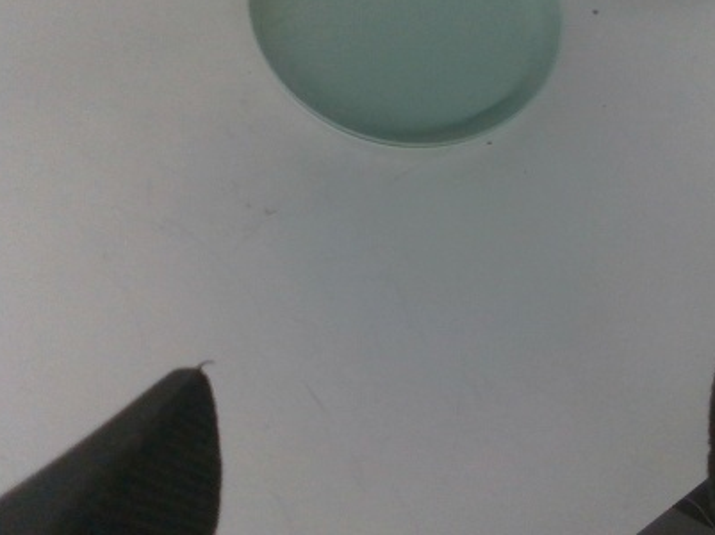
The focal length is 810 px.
How much should the hand move in the plane perpendicular to the gripper's axis to point right at the green bowl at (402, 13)? Give it in cm.
Answer:
left by 2.4, up by 0.3
how far in front of the tool tip is the green bowl, along the approach
Give it in cm. Just the number.
Answer:
39.8
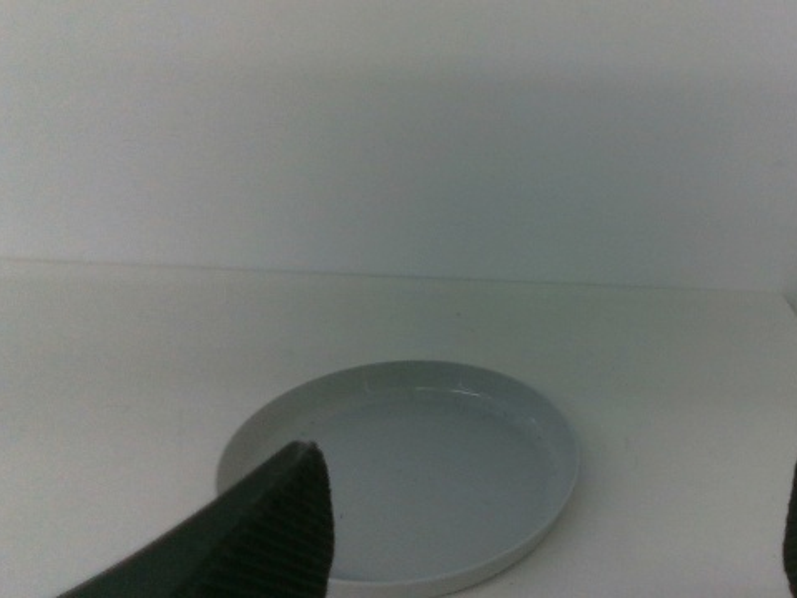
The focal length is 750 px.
how far in front of the tool tip is the grey bowl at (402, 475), along the approach
Give it in cm. Just the number.
Answer:
24.5
